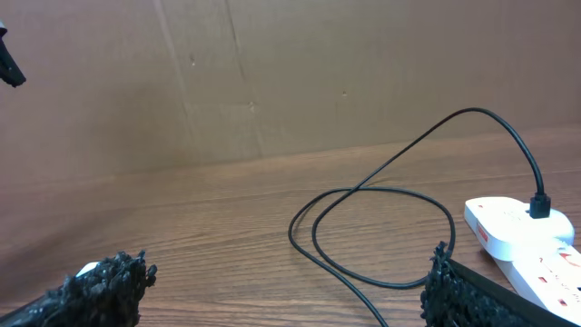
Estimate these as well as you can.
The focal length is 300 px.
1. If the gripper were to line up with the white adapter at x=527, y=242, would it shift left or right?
right
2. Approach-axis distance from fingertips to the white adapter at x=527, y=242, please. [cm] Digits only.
13.6
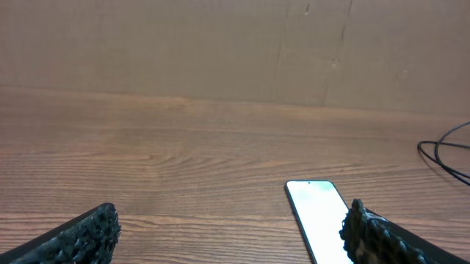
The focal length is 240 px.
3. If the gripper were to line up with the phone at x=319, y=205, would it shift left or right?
right
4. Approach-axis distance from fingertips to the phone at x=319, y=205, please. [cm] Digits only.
17.6
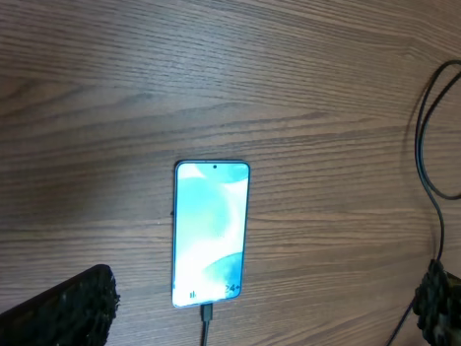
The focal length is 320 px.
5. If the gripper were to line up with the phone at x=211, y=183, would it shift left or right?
left
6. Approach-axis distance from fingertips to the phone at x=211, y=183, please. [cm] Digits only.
20.9
